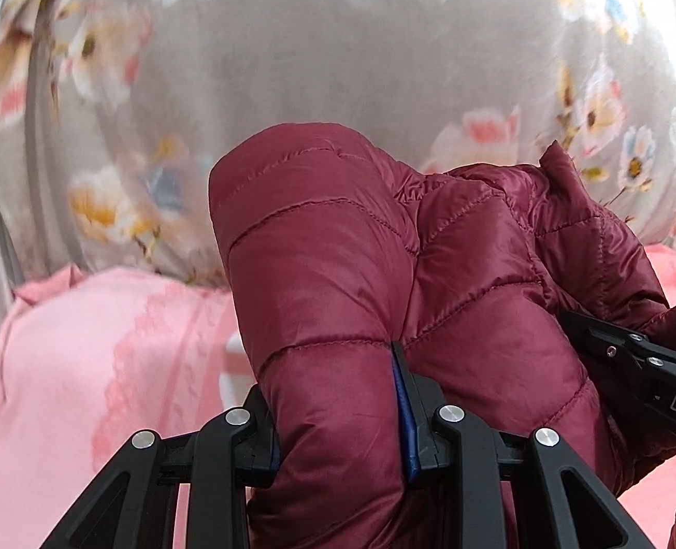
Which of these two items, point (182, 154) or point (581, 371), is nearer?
point (581, 371)

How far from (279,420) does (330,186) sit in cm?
8.7

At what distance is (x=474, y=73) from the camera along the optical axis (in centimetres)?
32.3

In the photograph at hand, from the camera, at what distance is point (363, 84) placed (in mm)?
329

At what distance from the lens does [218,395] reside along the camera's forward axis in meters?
0.325

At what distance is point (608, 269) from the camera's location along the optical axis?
0.123 metres

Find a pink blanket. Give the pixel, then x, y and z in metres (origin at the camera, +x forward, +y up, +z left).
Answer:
(87,368), at (0.278, -0.109, 0.295)

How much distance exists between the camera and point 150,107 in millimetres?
318

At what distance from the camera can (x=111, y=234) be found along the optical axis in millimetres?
410

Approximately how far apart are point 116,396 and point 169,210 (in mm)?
270

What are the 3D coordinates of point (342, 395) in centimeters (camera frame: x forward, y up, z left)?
(7.8, -3.1, -0.1)

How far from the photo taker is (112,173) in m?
0.364

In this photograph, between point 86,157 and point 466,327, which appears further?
point 86,157

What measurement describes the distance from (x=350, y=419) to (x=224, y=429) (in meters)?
0.032

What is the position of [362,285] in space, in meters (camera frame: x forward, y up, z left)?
(0.104, -0.003, -0.008)

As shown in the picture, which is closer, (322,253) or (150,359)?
(322,253)

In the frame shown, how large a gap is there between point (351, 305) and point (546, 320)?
0.089m

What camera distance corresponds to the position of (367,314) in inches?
3.90
